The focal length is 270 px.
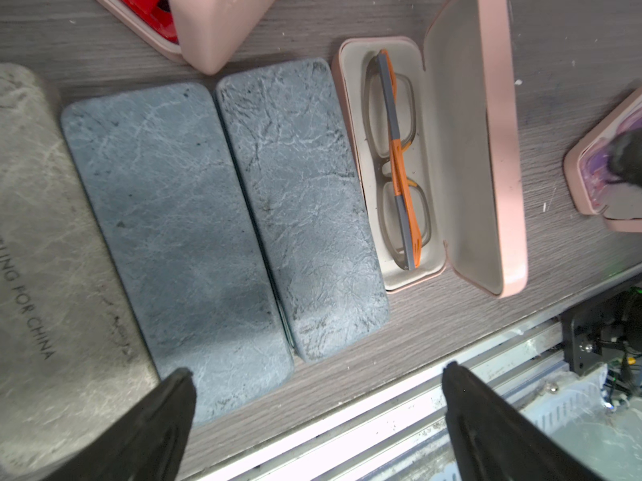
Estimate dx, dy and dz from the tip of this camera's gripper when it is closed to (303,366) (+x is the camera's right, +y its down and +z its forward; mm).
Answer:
(-10, 37, 100)

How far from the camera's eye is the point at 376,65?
0.18 m

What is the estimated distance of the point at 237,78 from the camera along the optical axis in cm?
13.4

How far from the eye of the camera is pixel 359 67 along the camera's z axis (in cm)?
18.3

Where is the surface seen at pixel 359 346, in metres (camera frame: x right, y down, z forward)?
(0.030, 0.077, 0.212)

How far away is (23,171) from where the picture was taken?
10.5 cm

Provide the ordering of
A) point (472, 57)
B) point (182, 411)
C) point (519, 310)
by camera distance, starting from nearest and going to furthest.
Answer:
point (182, 411) < point (472, 57) < point (519, 310)

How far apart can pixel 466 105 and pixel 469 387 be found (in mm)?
136

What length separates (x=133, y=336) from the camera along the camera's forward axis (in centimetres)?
12.4

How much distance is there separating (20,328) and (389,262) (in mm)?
205

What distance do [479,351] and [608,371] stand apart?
0.678 ft

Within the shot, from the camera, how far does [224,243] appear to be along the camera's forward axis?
135 mm

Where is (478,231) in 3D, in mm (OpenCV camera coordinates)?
(94, -5, 164)

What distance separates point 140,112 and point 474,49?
0.16 meters

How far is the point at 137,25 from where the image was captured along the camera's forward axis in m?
0.13

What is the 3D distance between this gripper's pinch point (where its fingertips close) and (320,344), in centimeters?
6.4

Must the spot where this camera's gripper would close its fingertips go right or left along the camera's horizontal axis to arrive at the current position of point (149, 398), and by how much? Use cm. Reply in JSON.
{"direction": "left", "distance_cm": 4.6}

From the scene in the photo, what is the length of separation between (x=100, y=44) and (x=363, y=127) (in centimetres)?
16.0

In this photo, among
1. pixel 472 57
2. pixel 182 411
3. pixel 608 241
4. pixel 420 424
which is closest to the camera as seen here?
pixel 182 411

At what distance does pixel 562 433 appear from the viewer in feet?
1.01

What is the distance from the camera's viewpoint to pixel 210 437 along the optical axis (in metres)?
0.18

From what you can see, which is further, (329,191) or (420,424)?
(420,424)

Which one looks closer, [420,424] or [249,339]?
[249,339]

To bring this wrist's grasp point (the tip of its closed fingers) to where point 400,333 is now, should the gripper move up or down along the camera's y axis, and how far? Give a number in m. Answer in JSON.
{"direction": "down", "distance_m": 0.024}

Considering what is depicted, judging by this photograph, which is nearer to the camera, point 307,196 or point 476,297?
point 307,196

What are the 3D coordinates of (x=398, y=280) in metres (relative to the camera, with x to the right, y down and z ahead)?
(0.058, 0.028, 0.204)

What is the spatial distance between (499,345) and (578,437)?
0.563 feet
